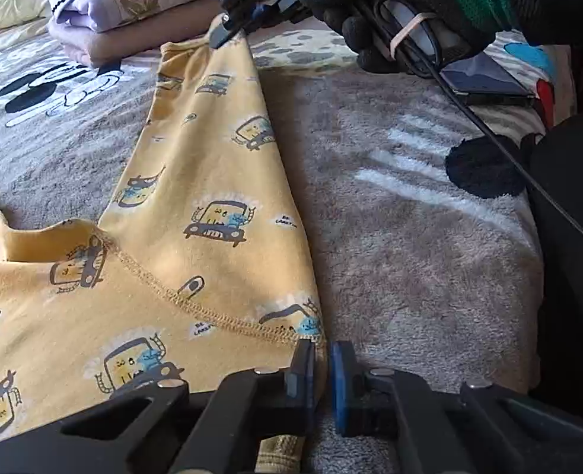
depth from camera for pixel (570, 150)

Looks like 9.2 inches.

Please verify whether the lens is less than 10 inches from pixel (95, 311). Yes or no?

yes

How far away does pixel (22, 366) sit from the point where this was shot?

About 6.3 inches.

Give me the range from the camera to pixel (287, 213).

Close to 8.6 inches.

